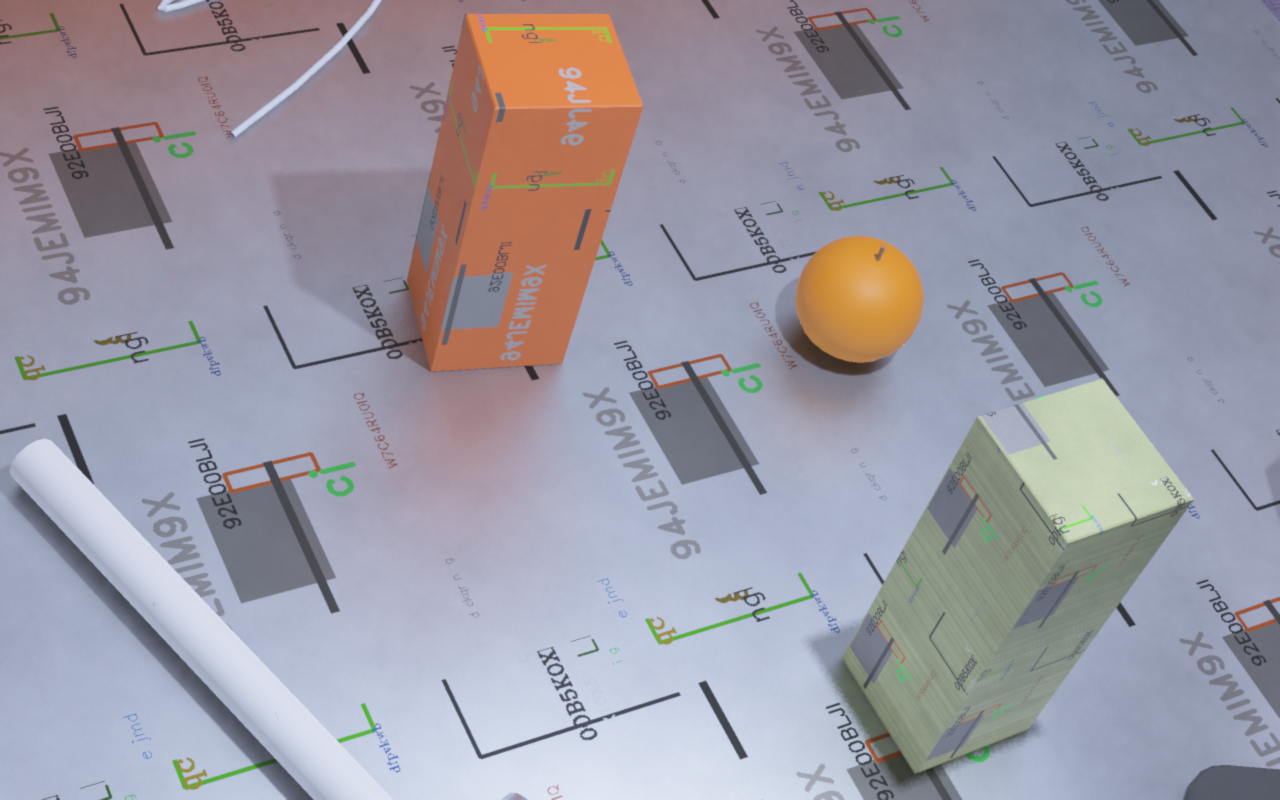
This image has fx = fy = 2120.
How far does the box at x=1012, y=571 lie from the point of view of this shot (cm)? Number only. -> 93
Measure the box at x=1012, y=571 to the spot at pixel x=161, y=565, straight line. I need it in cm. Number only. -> 39
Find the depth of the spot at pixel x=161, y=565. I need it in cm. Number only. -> 98
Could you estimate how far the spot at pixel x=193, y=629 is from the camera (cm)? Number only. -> 97
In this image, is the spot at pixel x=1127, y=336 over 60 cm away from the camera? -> yes
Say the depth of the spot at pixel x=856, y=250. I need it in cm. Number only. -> 117
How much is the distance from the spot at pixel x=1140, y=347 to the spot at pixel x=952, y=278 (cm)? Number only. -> 12
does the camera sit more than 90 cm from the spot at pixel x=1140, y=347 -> yes
